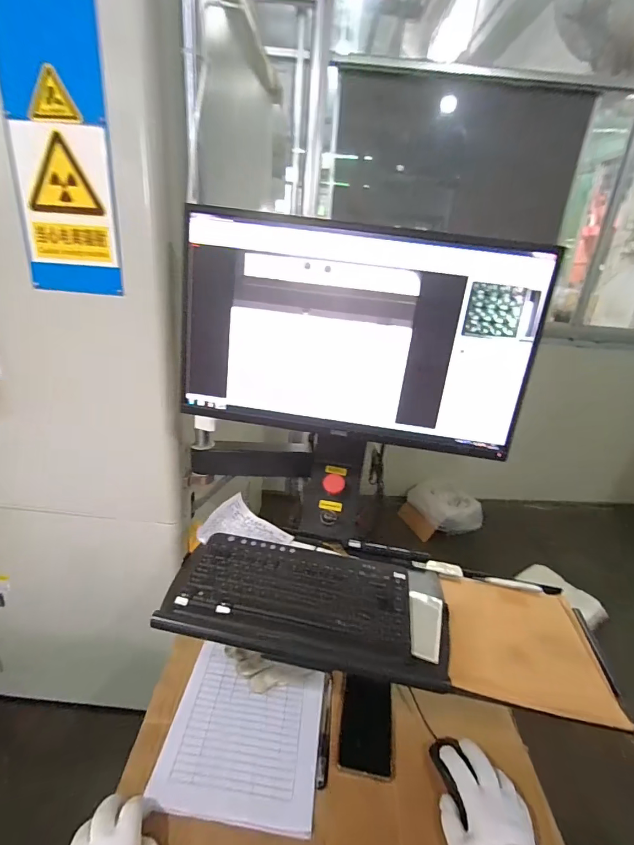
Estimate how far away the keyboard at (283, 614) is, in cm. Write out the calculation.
Opposite edges: (169, 586), (449, 635)
Real size parallel to the image plane ~ 40.9 cm
Size in pixels = sqrt((449 - 169)**2 + (635 - 586)**2) = 284 px
Focal length ~ 410 px
Distance = focal length * real size / size in pixels = 410 * 40.9 / 284 = 59.0 cm
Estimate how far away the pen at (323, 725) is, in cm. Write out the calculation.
Opposite edges: (328, 674), (320, 791)
Real size parallel to the image plane ~ 17.5 cm
Size in pixels = sqrt((328 - 320)**2 + (791 - 674)**2) = 117 px
Distance = focal length * real size / size in pixels = 410 * 17.5 / 117 = 61.3 cm
